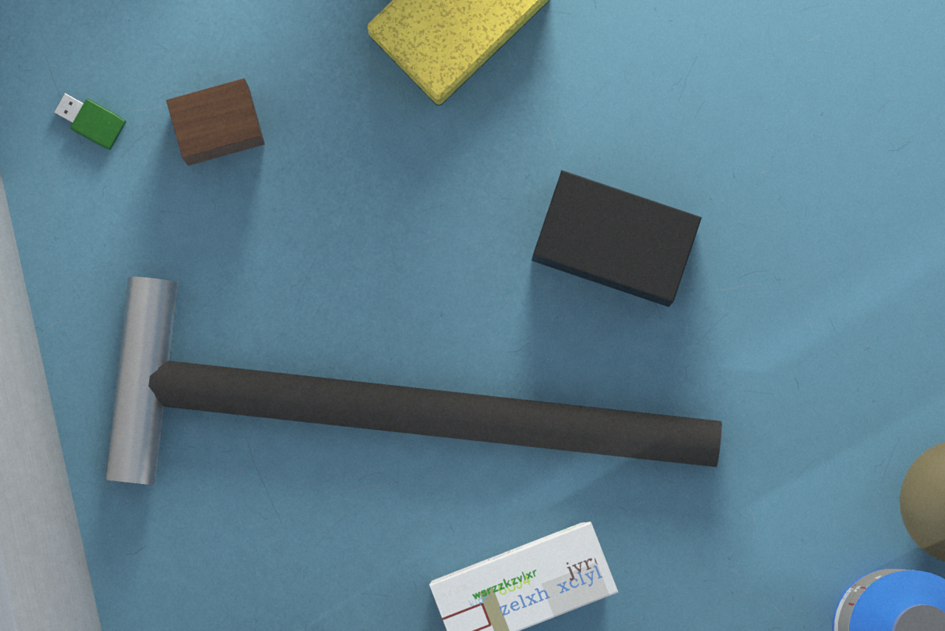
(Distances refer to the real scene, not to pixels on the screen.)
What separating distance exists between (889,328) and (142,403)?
0.41 metres

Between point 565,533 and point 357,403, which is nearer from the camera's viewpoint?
point 565,533

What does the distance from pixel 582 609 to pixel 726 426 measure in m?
0.12

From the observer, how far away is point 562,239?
2186 mm

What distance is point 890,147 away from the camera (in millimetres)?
2244

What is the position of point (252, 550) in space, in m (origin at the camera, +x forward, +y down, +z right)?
(2.232, 0.127, -0.119)

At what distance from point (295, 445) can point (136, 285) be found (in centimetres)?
12.3

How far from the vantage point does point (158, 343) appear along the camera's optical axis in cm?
221.3

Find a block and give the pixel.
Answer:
[215,122]

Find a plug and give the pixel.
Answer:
(91, 120)

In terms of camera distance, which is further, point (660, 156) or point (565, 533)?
point (660, 156)

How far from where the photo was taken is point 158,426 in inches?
87.25

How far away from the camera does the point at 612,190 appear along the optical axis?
2.19 m

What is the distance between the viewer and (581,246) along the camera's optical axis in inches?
86.07

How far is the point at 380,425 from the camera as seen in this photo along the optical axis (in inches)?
87.20

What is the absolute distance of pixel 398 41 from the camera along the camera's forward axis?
2211 millimetres

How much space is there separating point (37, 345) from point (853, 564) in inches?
17.97

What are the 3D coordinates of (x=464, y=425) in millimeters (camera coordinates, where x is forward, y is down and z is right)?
(2211, 59, -4)
